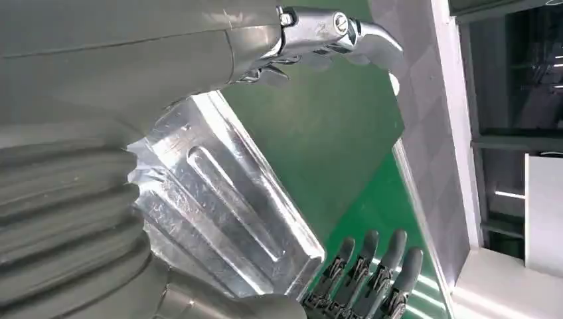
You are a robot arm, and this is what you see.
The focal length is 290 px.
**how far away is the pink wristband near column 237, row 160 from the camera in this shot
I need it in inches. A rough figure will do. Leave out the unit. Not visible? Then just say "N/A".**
N/A

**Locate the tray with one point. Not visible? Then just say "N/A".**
column 218, row 212

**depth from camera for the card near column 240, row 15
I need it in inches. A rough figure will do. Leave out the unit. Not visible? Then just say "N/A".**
N/A

